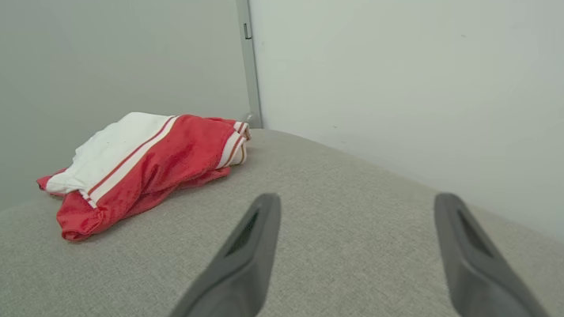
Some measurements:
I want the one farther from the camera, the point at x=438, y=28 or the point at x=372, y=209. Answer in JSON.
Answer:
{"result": "point at x=438, y=28"}
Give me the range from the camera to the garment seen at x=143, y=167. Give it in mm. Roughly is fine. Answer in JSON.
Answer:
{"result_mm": 446}
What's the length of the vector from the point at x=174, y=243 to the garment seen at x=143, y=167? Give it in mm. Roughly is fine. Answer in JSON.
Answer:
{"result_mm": 101}
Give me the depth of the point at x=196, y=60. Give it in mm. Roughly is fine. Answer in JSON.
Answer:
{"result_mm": 932}
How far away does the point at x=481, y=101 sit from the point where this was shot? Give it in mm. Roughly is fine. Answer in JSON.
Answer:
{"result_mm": 559}
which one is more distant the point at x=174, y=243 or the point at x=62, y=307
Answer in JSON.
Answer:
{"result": "point at x=174, y=243"}
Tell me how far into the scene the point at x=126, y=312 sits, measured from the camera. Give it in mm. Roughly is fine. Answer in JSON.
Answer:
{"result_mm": 322}
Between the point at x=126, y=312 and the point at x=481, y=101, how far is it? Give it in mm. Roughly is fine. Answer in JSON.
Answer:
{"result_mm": 533}
